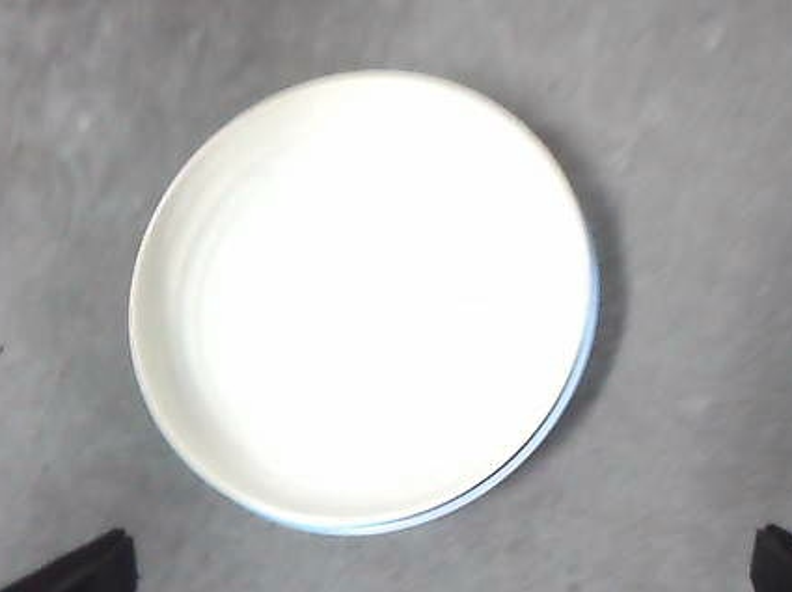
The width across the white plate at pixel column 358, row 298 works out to 20.9 cm.
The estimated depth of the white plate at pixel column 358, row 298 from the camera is 39.2 cm.
